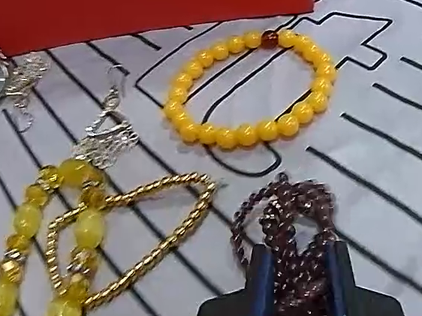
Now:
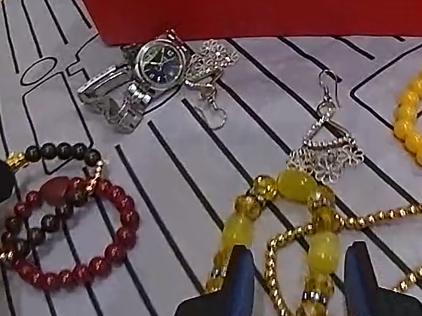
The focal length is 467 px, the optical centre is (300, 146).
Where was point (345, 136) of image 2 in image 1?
[123, 123]
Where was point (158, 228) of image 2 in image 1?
out of view
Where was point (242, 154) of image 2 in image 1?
[40, 150]
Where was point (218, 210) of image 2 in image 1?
[17, 203]
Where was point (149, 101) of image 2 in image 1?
out of view
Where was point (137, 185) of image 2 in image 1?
out of view
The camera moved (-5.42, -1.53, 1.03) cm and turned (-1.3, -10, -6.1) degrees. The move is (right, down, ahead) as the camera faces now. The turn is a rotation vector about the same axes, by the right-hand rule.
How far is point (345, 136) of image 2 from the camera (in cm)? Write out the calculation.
In image 1: (123, 123)
Lens distortion: too large to triangulate
Depth ≈ 17.4 cm
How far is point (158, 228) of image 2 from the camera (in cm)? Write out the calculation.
In image 1: out of view, so can't triangulate
Depth ≈ 16.6 cm
